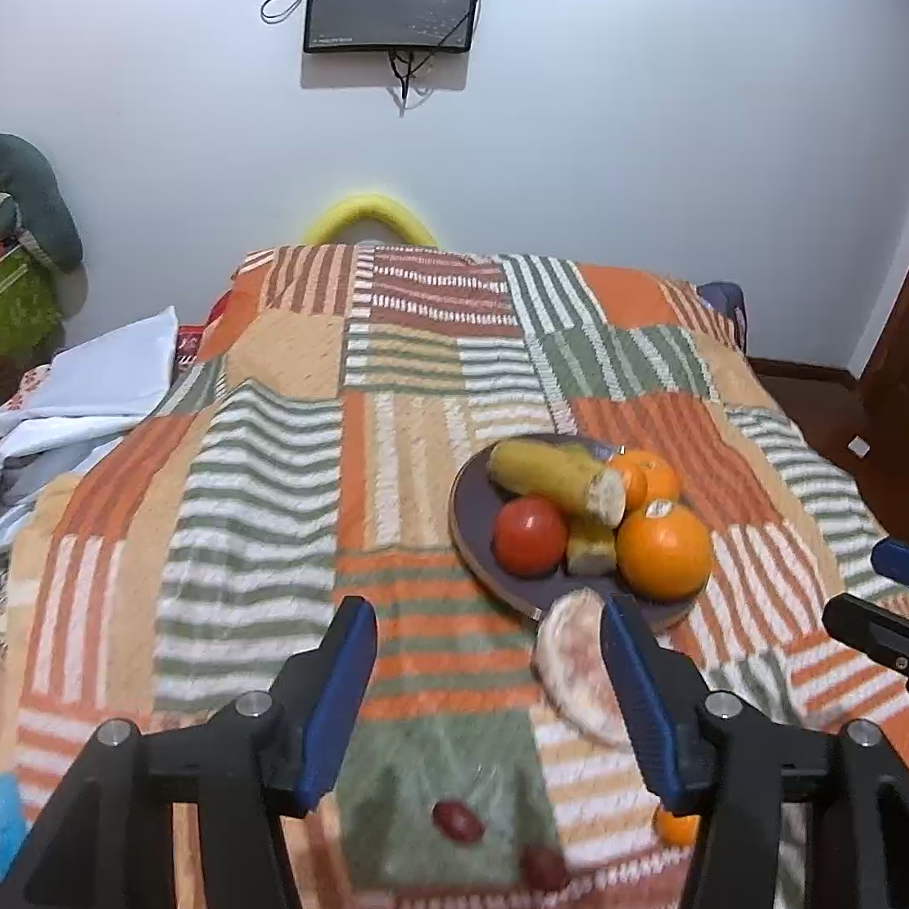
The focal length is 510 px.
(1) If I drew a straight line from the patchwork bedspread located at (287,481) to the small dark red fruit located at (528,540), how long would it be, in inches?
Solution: 7.4 in
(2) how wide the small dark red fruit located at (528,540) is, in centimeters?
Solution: 4.7 cm
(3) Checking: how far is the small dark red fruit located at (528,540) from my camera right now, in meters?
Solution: 0.307 m
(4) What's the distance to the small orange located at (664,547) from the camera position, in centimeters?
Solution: 30.0 cm
